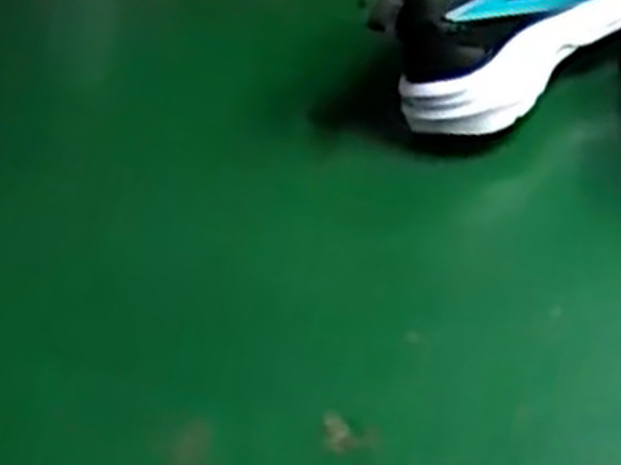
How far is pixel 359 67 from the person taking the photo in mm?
822

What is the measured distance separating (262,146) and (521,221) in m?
0.17

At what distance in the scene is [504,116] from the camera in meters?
0.76

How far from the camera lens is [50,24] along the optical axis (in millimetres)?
1108

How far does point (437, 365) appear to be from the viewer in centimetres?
62.8

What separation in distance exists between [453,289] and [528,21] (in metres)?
0.19

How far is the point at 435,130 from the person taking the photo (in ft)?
2.48

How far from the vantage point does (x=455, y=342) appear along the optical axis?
642 mm

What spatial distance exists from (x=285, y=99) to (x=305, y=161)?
5.9 cm

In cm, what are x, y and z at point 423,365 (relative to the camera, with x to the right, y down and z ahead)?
(5.8, 6.8, 62.9)

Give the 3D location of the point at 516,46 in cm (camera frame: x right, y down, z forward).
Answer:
(12.6, -11.3, 75.2)

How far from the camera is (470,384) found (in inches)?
24.16

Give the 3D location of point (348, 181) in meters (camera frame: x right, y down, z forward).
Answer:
(0.024, -0.031, 0.758)

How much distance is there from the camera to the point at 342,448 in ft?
1.94

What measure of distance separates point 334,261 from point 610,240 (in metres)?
0.16

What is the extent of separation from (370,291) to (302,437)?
0.12m

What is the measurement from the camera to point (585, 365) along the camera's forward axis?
0.61 metres
